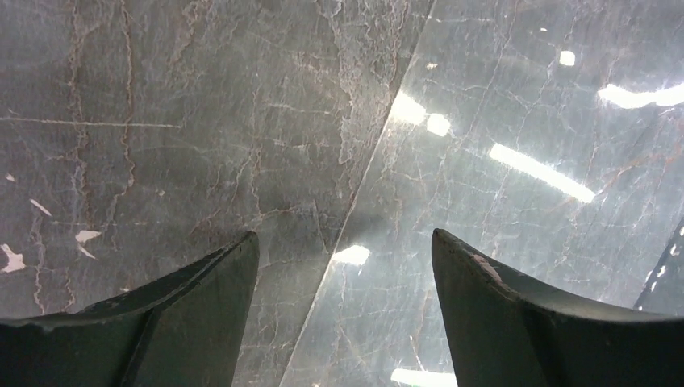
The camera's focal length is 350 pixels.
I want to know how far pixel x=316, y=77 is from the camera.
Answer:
Approximately 5.7 in.
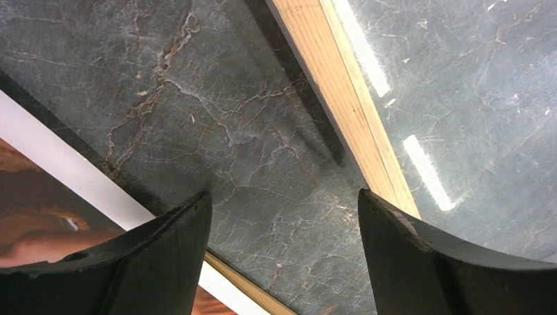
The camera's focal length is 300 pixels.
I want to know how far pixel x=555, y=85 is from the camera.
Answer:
Approximately 6.0 in.
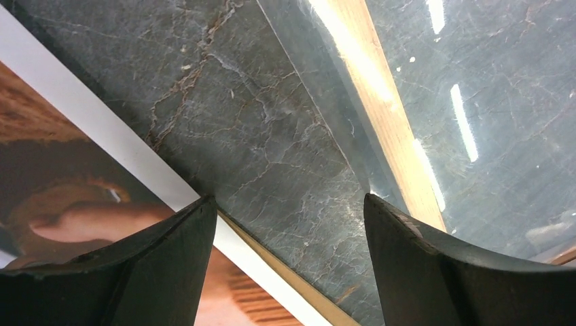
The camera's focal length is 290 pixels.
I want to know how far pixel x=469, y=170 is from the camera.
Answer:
Approximately 7.1 in.
